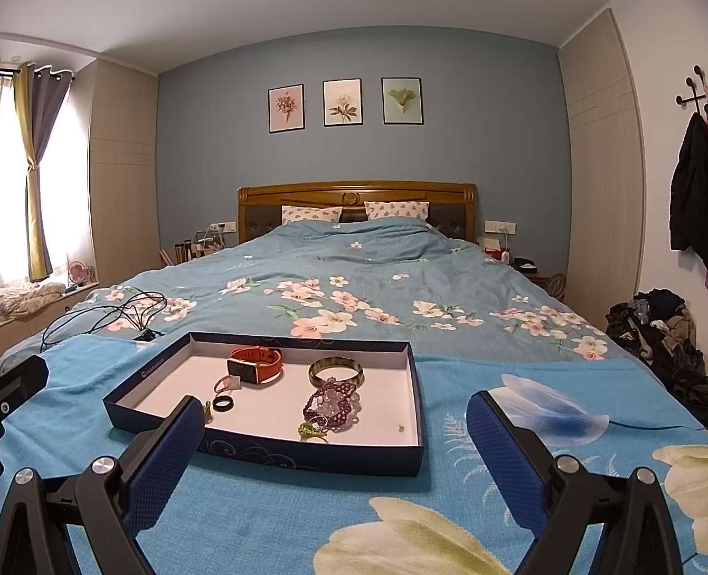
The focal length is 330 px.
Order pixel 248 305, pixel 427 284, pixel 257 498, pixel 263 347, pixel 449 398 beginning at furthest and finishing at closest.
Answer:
pixel 427 284
pixel 248 305
pixel 263 347
pixel 449 398
pixel 257 498

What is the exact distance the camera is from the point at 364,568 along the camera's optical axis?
0.451 ft

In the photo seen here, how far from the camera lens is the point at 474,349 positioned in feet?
2.010

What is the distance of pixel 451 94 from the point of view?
2.083 meters

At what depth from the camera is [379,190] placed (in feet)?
7.451

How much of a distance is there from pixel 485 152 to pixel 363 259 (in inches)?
58.04

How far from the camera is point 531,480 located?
61 mm

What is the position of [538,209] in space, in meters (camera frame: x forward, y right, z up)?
(2.204, 1.453, 0.629)

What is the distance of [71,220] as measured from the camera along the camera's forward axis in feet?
6.028

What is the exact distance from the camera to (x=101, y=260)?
1.993 meters

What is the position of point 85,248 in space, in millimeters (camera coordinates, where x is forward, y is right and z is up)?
(1900, -2105, 353)

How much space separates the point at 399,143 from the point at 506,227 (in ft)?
3.345

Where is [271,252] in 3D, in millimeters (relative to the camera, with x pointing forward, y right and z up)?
(1707, -442, 191)

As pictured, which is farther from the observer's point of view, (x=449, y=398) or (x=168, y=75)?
(x=168, y=75)

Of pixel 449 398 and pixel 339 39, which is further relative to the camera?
pixel 339 39

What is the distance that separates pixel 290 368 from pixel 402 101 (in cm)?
237.1

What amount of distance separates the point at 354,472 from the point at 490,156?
2.486 m

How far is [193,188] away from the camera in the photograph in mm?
2540

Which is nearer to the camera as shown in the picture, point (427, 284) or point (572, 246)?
point (427, 284)

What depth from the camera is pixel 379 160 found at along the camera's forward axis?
7.546 ft

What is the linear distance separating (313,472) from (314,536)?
61 millimetres

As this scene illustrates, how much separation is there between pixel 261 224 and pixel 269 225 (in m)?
0.076

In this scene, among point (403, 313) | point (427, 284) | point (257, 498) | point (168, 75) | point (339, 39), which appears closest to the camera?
point (257, 498)
